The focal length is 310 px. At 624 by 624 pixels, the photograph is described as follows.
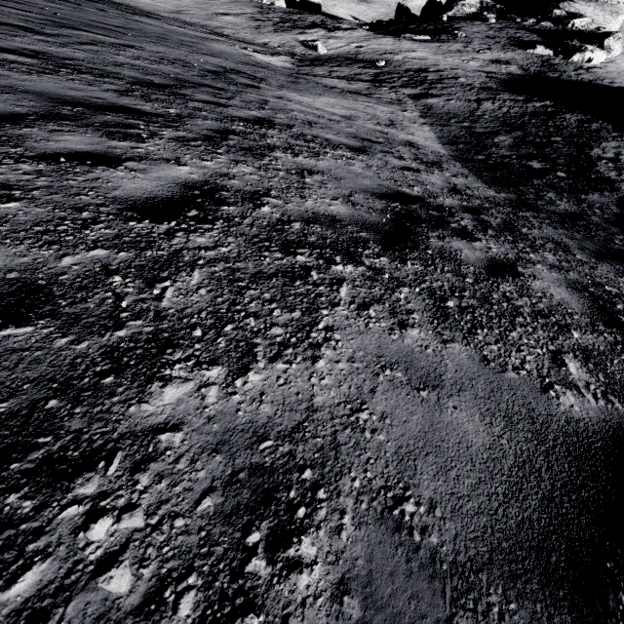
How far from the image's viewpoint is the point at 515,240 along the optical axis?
444cm

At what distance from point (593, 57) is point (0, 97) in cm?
4485

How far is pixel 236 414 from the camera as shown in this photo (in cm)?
123

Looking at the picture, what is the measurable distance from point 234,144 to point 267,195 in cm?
157

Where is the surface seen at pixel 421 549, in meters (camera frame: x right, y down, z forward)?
(0.36, 0.78, 1.03)

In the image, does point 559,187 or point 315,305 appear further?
point 559,187

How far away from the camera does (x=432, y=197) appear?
17.3 feet

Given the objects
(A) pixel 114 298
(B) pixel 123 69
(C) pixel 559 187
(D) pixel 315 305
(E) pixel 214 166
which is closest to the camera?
(A) pixel 114 298

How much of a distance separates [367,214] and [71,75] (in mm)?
5195

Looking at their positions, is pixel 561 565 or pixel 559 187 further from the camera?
pixel 559 187

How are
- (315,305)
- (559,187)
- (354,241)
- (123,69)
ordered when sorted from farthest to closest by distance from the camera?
(559,187), (123,69), (354,241), (315,305)

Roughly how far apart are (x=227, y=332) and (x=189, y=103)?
561 centimetres

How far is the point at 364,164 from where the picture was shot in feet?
18.6

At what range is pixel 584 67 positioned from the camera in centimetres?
2869

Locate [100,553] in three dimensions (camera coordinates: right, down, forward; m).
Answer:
(-0.56, 0.64, 0.83)

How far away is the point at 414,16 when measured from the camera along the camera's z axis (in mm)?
47281

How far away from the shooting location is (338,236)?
114 inches

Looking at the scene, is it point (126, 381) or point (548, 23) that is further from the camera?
point (548, 23)

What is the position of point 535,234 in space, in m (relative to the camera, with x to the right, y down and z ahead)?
(3.64, -1.26, 5.08)

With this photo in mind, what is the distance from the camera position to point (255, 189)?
10.6ft

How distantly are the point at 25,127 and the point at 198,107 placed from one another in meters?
3.09

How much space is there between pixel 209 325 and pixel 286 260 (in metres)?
0.90

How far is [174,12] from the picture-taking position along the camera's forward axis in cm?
2231
